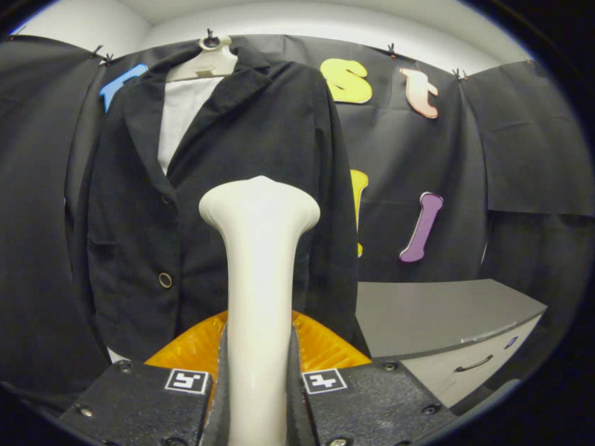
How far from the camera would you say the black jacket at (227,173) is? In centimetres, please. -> 27.3 cm.
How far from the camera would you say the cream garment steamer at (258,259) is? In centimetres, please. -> 11.8 cm.
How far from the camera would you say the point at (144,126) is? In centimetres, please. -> 24.9 cm.
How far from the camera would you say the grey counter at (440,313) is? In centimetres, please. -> 34.3 cm.
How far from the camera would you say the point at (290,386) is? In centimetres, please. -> 6.3 cm.
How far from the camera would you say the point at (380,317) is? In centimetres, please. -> 34.6 cm.
